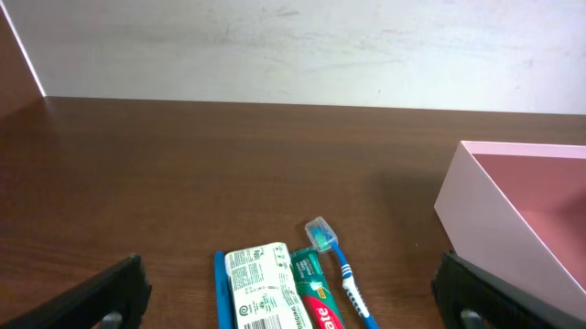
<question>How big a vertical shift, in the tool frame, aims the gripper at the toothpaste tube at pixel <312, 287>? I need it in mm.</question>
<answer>down 131</answer>
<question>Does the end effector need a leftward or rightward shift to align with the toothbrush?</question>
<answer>right</answer>
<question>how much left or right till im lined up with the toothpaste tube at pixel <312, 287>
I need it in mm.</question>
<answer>right 16</answer>
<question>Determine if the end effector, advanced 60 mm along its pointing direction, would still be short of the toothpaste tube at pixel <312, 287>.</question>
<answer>Yes</answer>
